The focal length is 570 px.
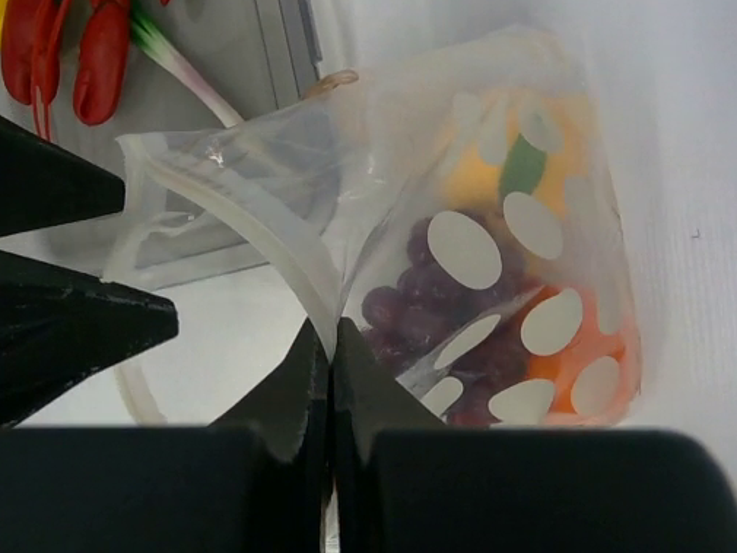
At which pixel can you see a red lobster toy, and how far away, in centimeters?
(102, 57), 36.8 centimeters

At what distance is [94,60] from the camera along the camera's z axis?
1.212ft

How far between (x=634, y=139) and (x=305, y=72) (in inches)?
8.10

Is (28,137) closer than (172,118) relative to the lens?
Yes

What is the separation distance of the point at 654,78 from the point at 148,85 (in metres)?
0.329

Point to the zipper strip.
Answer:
[280,250]

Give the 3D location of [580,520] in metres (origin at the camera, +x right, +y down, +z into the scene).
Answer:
(0.012, 0.013, 0.032)

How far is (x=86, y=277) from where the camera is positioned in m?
0.148

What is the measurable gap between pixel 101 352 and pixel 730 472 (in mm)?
349

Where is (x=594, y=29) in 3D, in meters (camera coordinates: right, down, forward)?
(0.130, -0.142, 0.330)

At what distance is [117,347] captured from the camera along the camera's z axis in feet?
0.525

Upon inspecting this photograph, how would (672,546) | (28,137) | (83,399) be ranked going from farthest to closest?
(83,399)
(28,137)
(672,546)

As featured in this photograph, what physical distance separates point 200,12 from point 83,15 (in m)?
0.081

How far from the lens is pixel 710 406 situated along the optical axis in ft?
1.114

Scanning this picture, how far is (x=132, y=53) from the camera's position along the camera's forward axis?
1.293 ft

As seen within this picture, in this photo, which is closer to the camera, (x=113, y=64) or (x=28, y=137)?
(x=28, y=137)

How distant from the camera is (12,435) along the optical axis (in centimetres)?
3.4

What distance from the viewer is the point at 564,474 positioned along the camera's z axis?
0.034m

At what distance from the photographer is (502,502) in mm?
33
